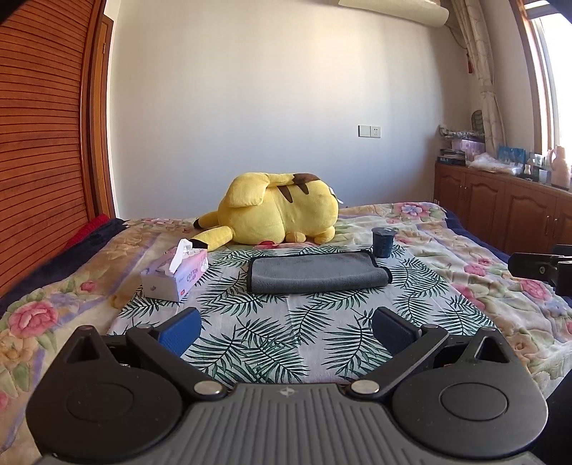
farther object (the spot at (65, 326) | the spot at (271, 222)) = spot at (271, 222)
the spot at (190, 354) ↔ the spot at (348, 112) distance (centimetres) = 181.0
more distant of the spot at (330, 343) / the spot at (365, 119) = spot at (365, 119)
depth of the spot at (348, 112) (centimetres) = 166.3
the spot at (190, 354) or the spot at (509, 190) in front = spot at (190, 354)
